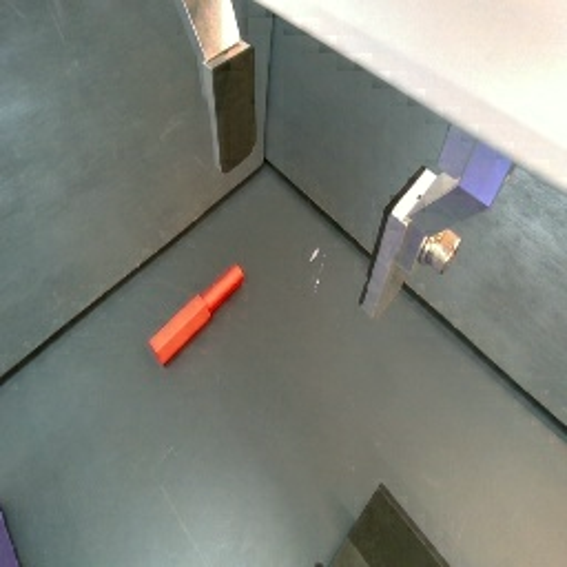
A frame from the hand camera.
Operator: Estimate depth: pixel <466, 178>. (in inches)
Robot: 4
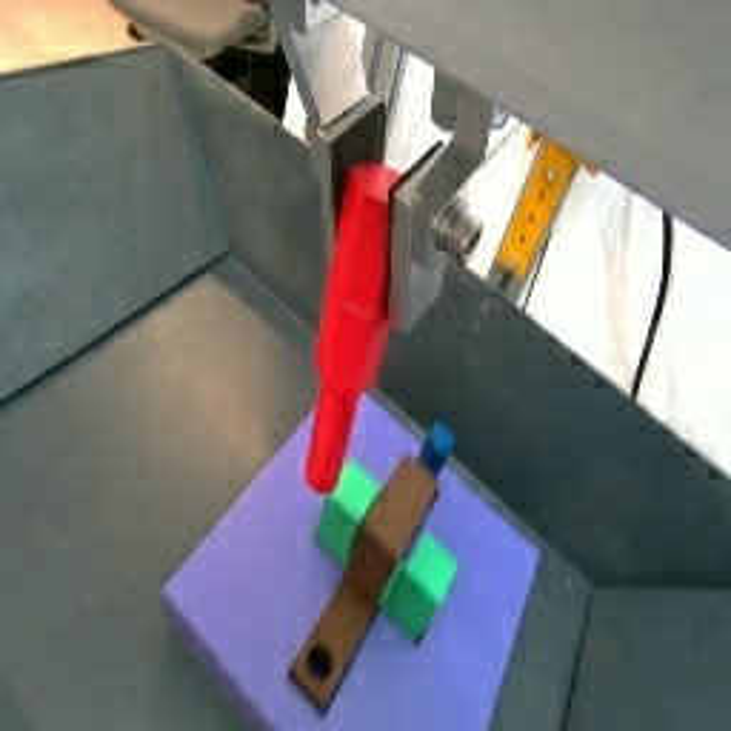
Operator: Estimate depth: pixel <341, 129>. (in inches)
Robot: 5
